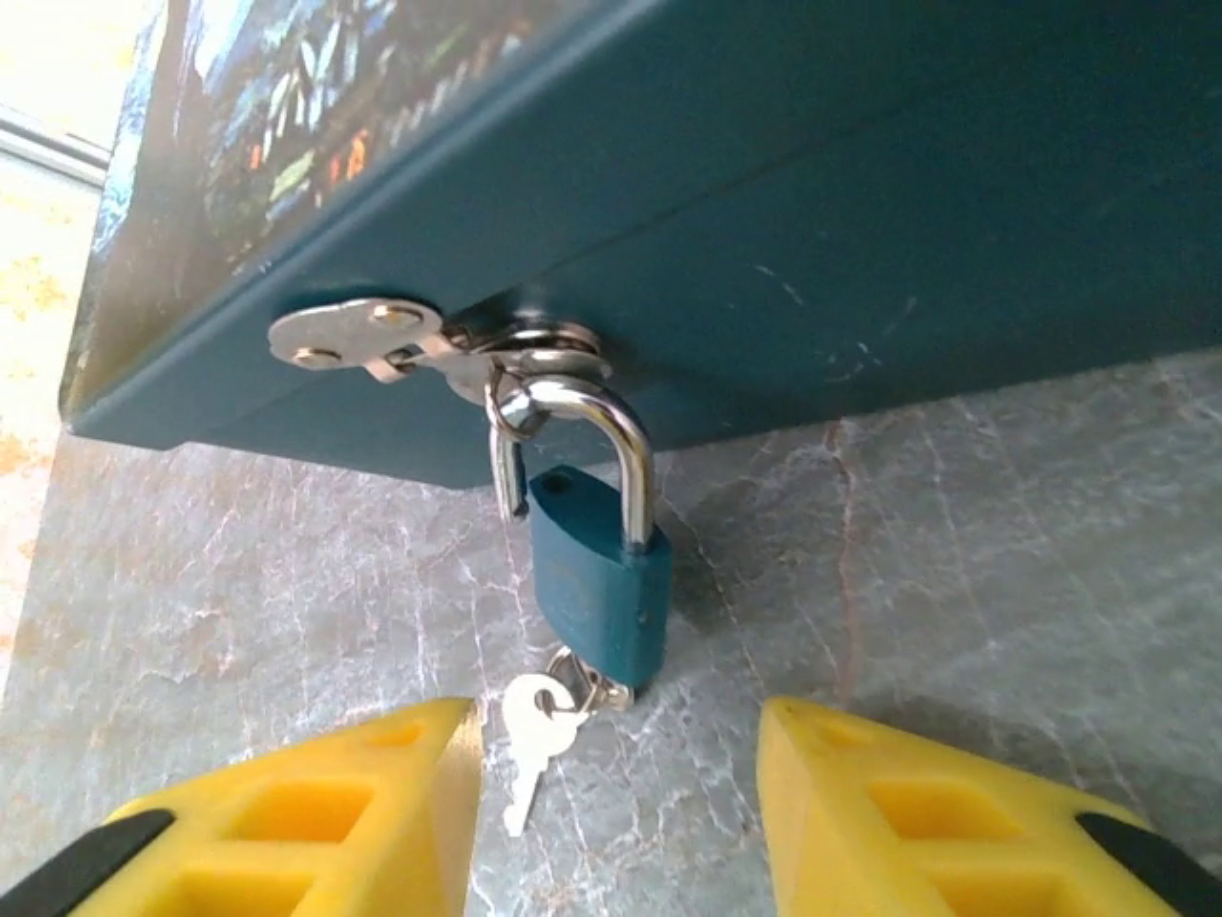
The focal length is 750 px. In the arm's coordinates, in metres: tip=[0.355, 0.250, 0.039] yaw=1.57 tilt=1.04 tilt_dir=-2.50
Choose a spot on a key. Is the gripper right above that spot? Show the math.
Key: at (541, 736)
Where the gripper would land: (731, 726)
Error right in the picture ≈ -0.042 m
Error up in the picture ≈ -0.003 m
Picture right, in the arm's axes = (cos(yaw), sin(yaw)) = (cos(1.57), sin(1.57)) = (0.001, 1.000)
Picture up, in the arm's axes = (-sin(yaw), cos(yaw)) = (-1.000, 0.001)
Move = error right · picture right + error up · picture up = -0.042 · (0.001, 1.000) + (-0.003) · (-1.000, 0.001) = (0.003, -0.042) m
Goal = tip + move = (0.355, 0.250) + (0.003, -0.042) = (0.358, 0.208) m
Length of the move = √(0.003² + (-0.042)²) = 0.042 m
Lined up (within 0.02 m)? 0.042 ≥ 0.02, so no
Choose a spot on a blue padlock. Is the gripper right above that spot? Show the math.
Blue padlock: at (604, 562)
Where the gripper would land: (731, 726)
Error right in the picture ≈ 0.000 m
Error up in the picture ≈ 0.021 m
Picture right, in the arm's axes = (cos(yaw), sin(yaw)) = (cos(1.57), sin(1.57)) = (0.001, 1.000)
Picture up, in the arm's axes = (-sin(yaw), cos(yaw)) = (-1.000, 0.001)
Move = error right · picture right + error up · picture up = 0.000 · (0.001, 1.000) + 0.021 · (-1.000, 0.001) = (-0.021, 0.000) m
Goal = tip + move = (0.355, 0.250) + (-0.021, 0.000) = (0.334, 0.250) m
Length of the move = √((-0.021)² + 0.000²) = 0.021 m
Lined up (within 0.02 m)? 0.021 ≥ 0.02, so no
